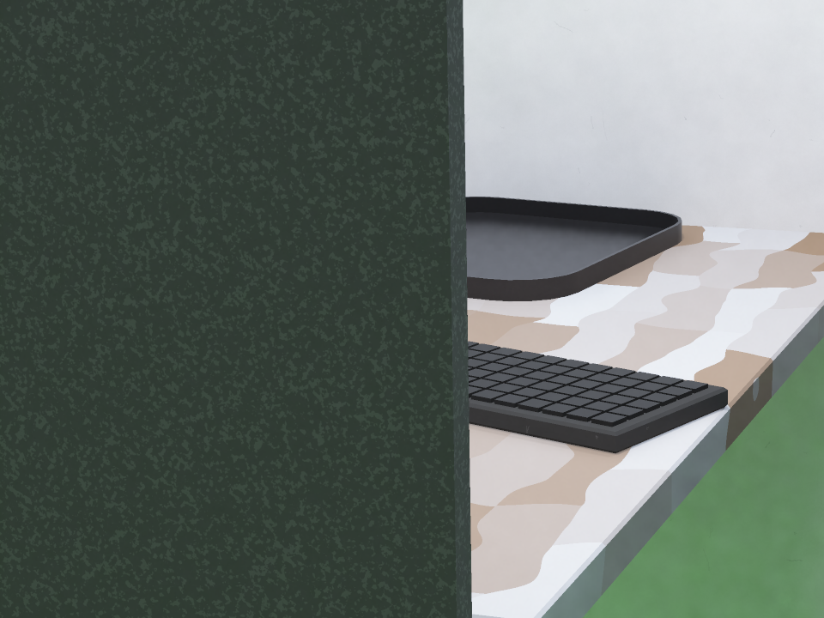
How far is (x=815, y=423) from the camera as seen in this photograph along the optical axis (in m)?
2.148

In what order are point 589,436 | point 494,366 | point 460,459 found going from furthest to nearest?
1. point 494,366
2. point 589,436
3. point 460,459

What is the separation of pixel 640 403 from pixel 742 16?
66.7 centimetres

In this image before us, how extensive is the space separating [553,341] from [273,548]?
27.34 inches

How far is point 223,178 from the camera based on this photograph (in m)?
1.047

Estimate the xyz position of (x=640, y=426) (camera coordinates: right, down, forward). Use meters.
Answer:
(0.143, 0.073, 1.488)

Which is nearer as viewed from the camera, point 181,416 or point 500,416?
point 181,416

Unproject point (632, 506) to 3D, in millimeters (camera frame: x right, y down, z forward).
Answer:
(127, 114, 1371)

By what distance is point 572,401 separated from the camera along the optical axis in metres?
1.528

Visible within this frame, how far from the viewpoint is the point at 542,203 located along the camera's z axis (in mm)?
2183

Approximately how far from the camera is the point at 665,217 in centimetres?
211.7

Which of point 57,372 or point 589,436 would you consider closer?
point 57,372

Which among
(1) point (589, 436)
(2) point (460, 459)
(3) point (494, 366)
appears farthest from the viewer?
(3) point (494, 366)

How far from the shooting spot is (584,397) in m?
1.537

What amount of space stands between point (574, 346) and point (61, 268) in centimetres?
70.5

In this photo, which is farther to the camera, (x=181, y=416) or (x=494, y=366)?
(x=494, y=366)

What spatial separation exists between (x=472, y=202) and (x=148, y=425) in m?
1.145

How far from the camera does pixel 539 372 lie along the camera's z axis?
5.241 ft

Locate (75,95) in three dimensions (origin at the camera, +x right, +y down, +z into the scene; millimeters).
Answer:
(-151, -96, 1064)

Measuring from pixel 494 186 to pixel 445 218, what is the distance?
1.199 meters

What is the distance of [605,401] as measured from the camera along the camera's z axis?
5.010 ft

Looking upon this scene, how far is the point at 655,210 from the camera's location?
2.130 metres

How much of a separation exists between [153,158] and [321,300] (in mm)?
100
